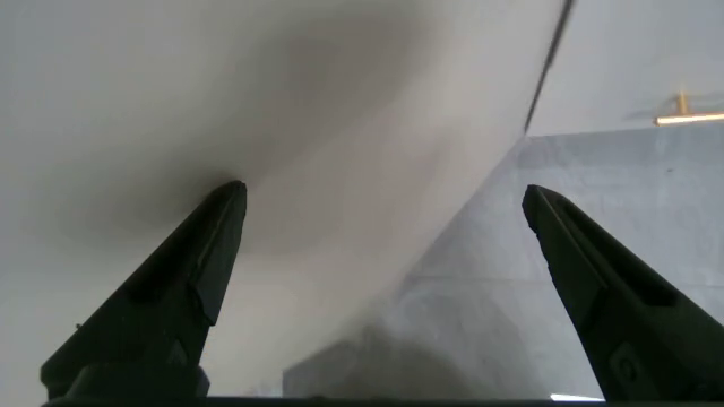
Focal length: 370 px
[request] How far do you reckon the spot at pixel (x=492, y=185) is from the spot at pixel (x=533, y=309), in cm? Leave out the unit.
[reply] 21.8
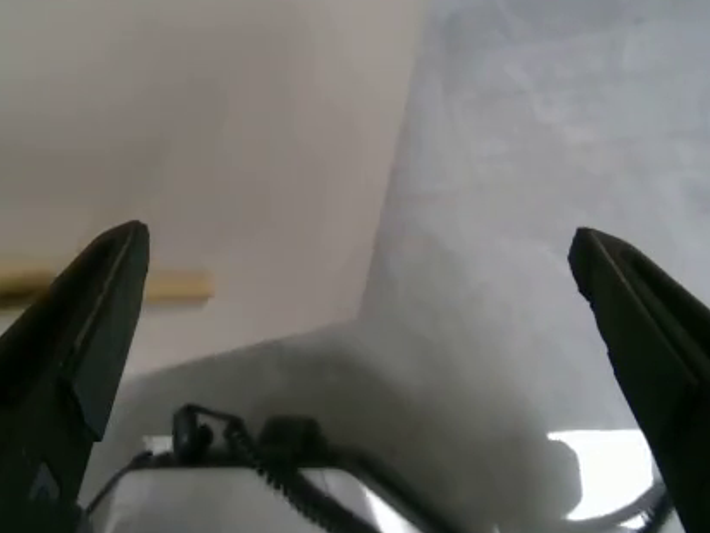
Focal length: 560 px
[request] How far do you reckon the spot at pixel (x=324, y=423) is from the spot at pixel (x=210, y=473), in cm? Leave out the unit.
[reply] 25.4
